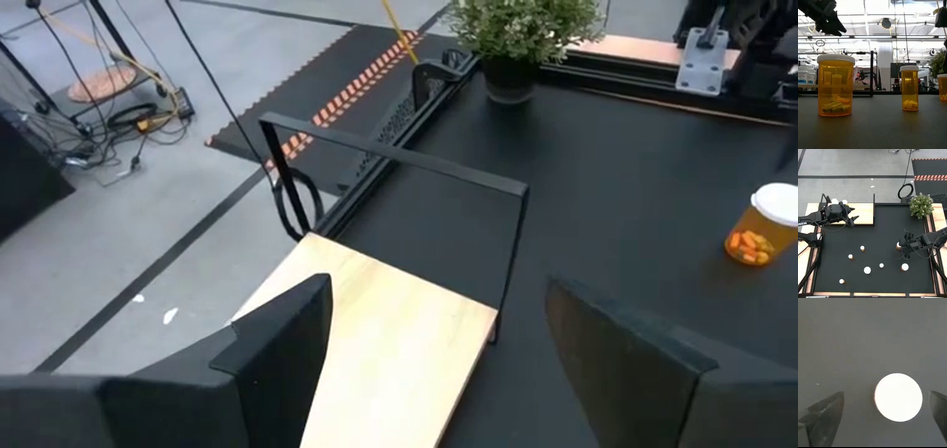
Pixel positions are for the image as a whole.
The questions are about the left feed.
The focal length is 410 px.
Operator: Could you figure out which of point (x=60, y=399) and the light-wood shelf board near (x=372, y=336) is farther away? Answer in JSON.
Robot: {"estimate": "light-wood shelf board near (x=372, y=336)"}
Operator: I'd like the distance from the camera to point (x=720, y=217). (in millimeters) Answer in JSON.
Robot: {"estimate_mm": 414}
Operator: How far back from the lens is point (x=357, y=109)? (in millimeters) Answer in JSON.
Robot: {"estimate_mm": 2215}
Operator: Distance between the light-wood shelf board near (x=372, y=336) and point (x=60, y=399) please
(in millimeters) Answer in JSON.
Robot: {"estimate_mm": 290}
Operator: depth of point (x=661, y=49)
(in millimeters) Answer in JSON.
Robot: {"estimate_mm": 631}
